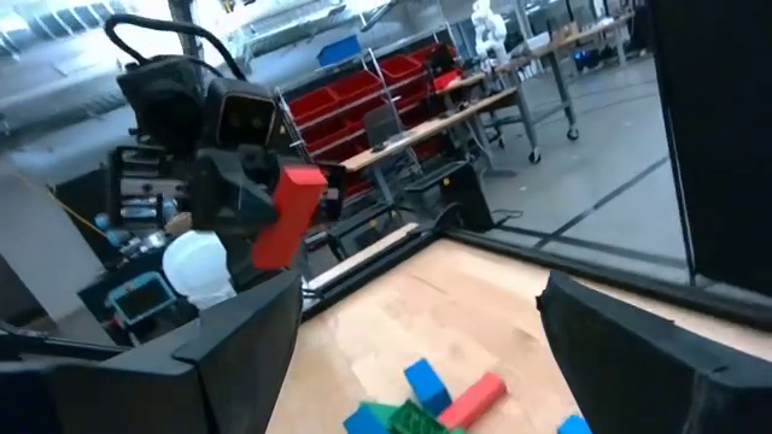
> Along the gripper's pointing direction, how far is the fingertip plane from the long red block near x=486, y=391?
20.6 cm from the fingertips.
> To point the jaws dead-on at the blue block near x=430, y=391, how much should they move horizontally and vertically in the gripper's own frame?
The gripper should go 3.1 cm to the right and 24.5 cm down.
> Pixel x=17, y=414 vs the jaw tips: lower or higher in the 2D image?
Pixel x=17, y=414 is lower in the 2D image.
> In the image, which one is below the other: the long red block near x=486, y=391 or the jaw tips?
The long red block near x=486, y=391 appears below the jaw tips in the image.
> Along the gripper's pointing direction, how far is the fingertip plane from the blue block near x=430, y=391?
Approx. 21.2 cm.
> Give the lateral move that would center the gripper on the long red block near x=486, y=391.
Close to 8.7 cm to the right.
